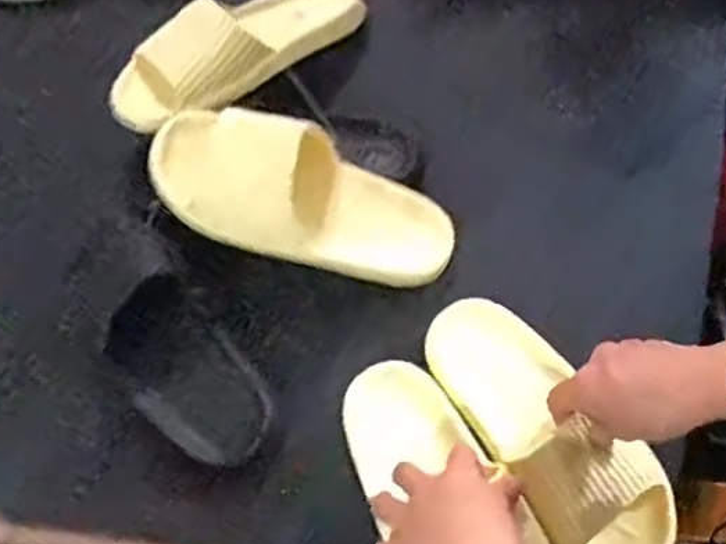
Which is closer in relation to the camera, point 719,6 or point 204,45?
point 204,45

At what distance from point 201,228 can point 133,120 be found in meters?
0.137

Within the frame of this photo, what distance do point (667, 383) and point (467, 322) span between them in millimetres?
210

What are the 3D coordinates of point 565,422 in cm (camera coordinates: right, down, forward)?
(14.8, 10.9, 58.3)

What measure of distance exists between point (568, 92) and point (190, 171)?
1.559 ft

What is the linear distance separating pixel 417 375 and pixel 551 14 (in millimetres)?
456

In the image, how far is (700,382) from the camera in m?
0.495

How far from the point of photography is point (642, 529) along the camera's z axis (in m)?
0.595

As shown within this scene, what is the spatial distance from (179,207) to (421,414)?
0.258 metres

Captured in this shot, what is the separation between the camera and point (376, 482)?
0.704 metres

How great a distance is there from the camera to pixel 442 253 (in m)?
0.730

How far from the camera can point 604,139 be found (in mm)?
1024

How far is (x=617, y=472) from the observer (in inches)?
23.07

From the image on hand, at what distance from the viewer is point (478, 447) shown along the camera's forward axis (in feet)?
2.141

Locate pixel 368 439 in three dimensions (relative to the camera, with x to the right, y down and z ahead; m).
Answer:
(0.010, 0.141, 0.706)

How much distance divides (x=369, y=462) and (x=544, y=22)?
0.521 m

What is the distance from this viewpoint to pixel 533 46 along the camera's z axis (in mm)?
940

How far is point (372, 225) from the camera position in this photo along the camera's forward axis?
0.722m

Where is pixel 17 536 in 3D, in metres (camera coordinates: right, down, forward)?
(-0.272, 0.218, 0.742)
